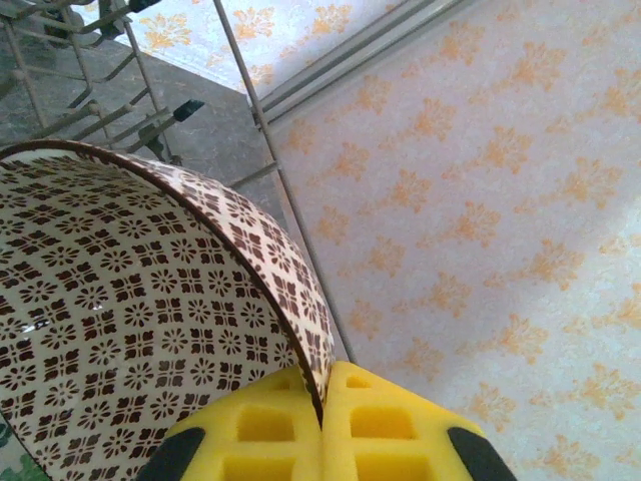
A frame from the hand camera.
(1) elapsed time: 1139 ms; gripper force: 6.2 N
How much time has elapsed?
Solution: The elapsed time is 1139 ms.
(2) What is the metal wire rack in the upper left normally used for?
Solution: It is normally used for holding dishes while they dry or are stored.
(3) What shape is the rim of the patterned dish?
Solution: The rim is round.
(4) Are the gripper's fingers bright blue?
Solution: No, they are yellow.
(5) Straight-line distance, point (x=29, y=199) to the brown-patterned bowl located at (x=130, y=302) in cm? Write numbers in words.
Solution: five centimetres
